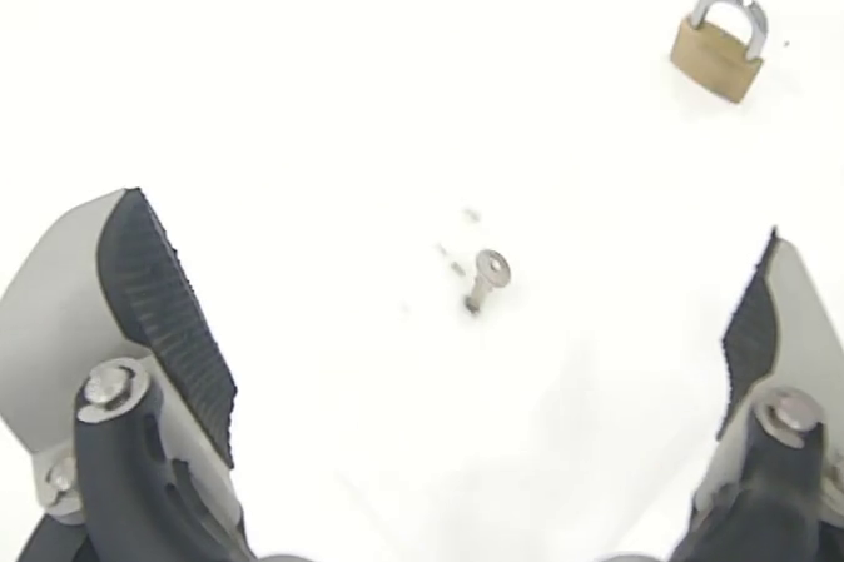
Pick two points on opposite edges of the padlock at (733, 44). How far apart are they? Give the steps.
Real size ≈ 4.3 cm
Endpoints: (684, 18), (763, 61)
Size in the image = √((763 − 684)² + (61 − 18)²) = 90 px
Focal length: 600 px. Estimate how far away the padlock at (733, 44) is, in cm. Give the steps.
Distance = focal length × real size ÷ size in the image = 600 × 4.3 ÷ 90 = 28.7 cm
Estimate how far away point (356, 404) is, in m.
0.280
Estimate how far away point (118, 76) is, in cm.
36.8
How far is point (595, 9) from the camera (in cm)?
34.5
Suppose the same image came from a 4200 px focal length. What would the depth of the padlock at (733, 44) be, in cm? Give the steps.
Distance = focal length × real size ÷ size in the image = 4200 × 4.3 ÷ 90 = 200.7 cm
